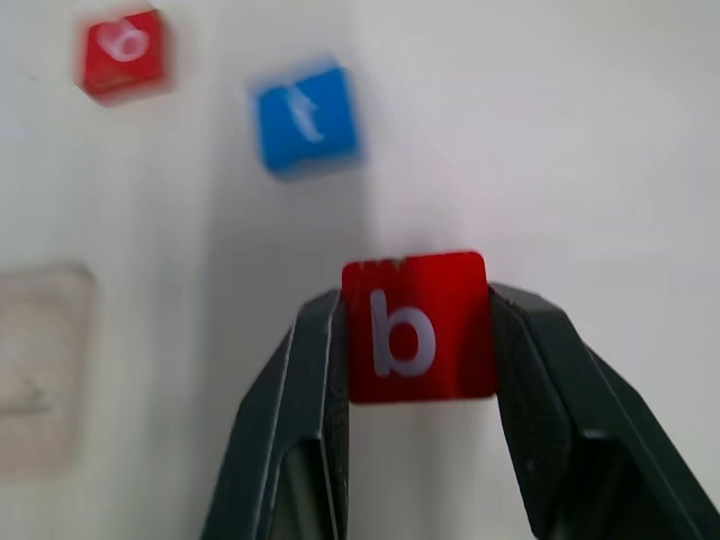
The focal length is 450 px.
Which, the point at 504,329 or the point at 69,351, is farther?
the point at 69,351

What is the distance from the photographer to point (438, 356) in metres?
0.09

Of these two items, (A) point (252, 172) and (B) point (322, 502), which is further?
(A) point (252, 172)

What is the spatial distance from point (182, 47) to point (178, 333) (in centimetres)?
10.6

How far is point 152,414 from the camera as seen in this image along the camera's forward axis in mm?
127

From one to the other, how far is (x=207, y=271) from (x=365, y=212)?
2.07 inches

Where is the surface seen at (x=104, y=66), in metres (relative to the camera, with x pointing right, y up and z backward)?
(-0.091, 0.074, -0.160)

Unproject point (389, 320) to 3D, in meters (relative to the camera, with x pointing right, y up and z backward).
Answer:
(0.008, -0.011, -0.098)

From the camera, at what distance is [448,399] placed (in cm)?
9.1

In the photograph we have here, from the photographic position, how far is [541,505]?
0.228 feet

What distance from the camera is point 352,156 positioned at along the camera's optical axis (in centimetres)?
14.1

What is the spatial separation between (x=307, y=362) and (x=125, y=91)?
0.463 ft

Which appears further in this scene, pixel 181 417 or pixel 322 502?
pixel 181 417

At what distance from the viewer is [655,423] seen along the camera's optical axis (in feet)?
0.21

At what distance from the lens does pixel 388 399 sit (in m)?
0.09

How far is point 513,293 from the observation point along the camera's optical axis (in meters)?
0.09

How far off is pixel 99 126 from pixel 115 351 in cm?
8.3

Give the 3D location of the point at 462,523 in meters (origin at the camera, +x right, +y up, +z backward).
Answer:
(0.022, -0.051, -0.088)

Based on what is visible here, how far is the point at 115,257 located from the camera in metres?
0.14

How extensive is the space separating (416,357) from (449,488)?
2.8 cm

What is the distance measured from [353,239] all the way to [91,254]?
8.8cm
